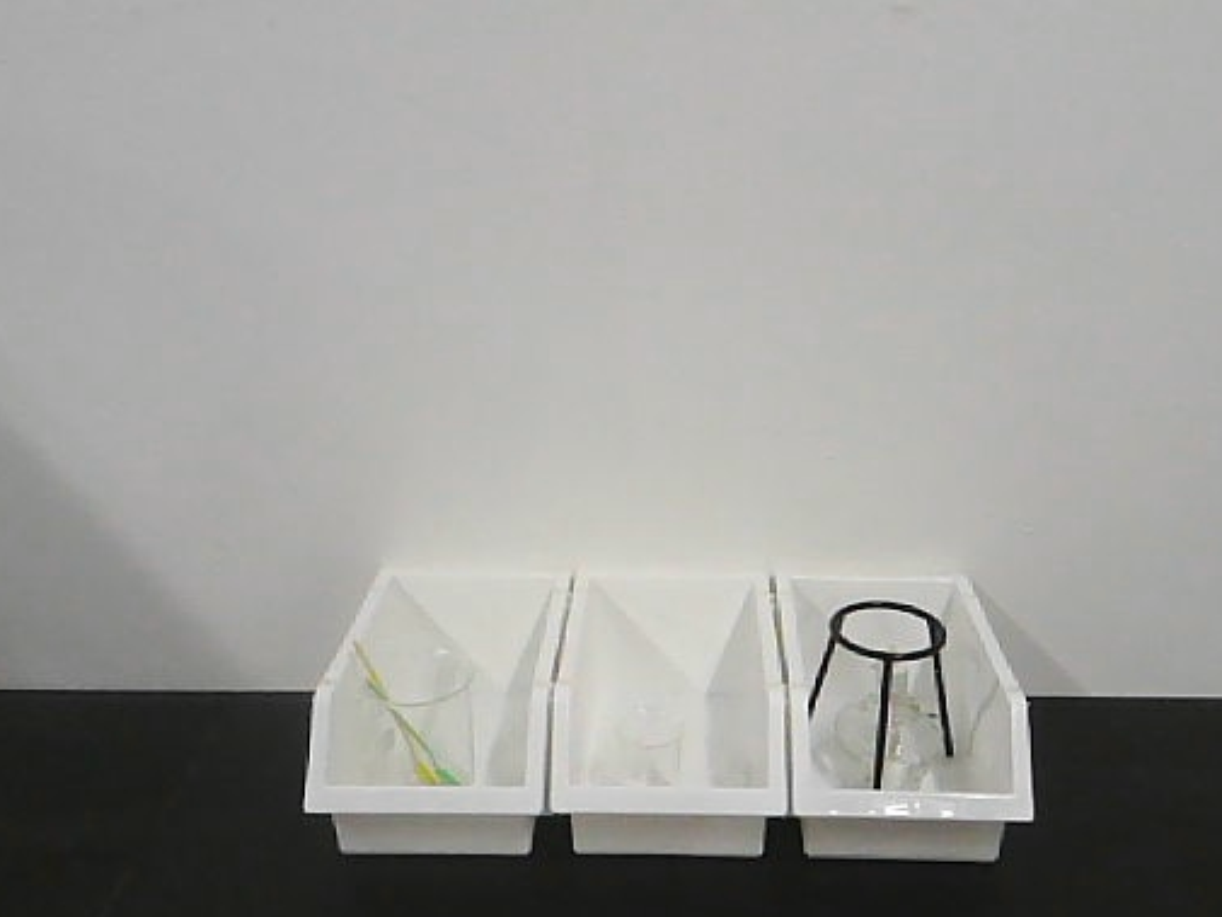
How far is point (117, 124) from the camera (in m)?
0.82
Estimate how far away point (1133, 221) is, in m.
0.85
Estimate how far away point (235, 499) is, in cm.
93.7
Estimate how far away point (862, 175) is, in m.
0.83
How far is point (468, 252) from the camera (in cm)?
85.4
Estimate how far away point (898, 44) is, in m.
0.80
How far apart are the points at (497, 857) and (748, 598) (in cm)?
28.6
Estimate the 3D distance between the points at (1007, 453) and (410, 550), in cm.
47.2
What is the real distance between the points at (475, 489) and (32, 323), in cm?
34.7
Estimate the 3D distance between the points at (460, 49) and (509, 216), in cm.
11.2
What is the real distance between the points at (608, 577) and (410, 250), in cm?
28.9
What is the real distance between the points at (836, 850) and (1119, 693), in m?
0.35
